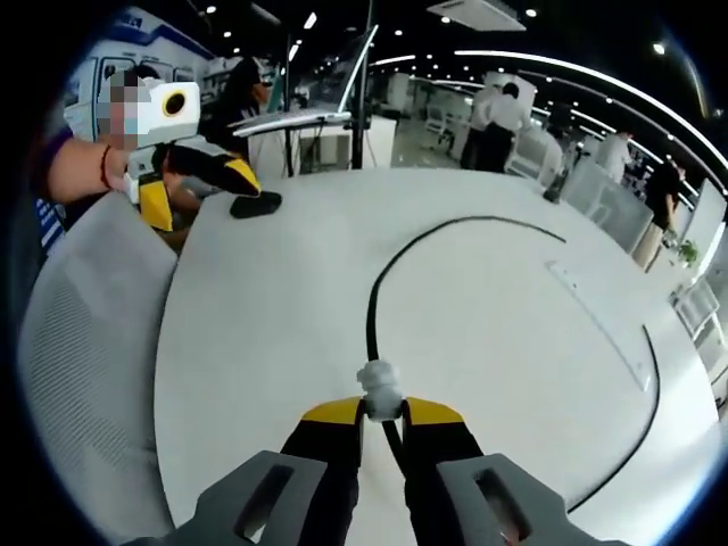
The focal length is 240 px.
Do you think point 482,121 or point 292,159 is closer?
point 292,159

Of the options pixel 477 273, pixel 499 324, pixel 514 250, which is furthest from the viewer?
pixel 514 250

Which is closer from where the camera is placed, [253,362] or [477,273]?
[253,362]

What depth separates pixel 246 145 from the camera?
4.473 ft

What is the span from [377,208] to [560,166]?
2.94 metres

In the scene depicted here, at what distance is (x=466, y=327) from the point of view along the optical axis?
0.795 ft

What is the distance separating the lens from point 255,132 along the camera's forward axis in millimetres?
400

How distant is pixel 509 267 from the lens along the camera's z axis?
0.33m

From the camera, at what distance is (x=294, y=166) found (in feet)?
4.61

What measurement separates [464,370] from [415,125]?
508.8cm

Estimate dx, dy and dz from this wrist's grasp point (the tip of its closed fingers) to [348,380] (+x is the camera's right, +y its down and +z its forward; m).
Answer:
(-0.026, 0.020, 0.066)

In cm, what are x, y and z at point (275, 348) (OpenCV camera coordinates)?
(-9.2, 6.0, 20.5)

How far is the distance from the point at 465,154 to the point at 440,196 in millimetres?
3184

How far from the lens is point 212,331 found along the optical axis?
20.7 centimetres

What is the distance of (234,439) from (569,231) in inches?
30.69

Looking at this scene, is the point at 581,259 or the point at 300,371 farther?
the point at 581,259

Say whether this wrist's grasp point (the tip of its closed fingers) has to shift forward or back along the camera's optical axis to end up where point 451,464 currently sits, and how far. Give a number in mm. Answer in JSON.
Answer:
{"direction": "back", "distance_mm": 72}

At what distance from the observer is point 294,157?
1380 mm

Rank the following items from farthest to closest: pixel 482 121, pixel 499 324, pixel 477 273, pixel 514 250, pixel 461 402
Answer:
pixel 482 121
pixel 514 250
pixel 477 273
pixel 499 324
pixel 461 402

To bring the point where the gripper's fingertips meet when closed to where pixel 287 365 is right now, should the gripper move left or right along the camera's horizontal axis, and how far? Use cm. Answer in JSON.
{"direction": "left", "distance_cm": 8.1}

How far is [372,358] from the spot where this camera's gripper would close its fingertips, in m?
0.08

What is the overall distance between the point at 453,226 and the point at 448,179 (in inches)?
11.06

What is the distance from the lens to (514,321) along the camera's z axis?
0.826ft

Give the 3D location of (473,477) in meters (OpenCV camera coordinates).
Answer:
(0.028, 0.054, 0.047)

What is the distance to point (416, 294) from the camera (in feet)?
0.89

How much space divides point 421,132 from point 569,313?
15.814 feet

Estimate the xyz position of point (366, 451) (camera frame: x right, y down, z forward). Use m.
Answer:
(-0.006, 0.125, 0.149)
